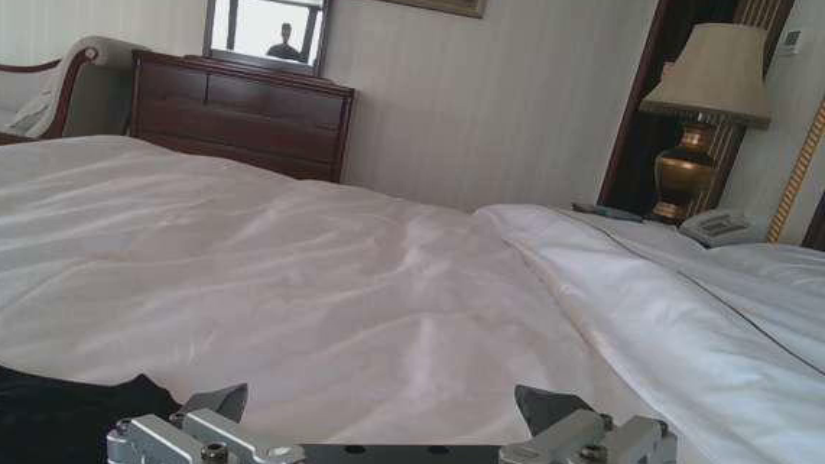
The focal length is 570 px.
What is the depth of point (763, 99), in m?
1.929
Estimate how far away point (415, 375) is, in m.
0.554
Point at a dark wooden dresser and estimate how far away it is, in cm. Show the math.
Pixel: (273, 120)
Opposite edges: (134, 97), (348, 135)
Size in the image = sqrt((348 - 134)^2 + (135 - 97)^2) = 217 px
True size: about 113.2 cm
Depth = focal length * true size / size in the image = 570 * 113.2 / 217 = 297.3 cm
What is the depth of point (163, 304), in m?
0.588
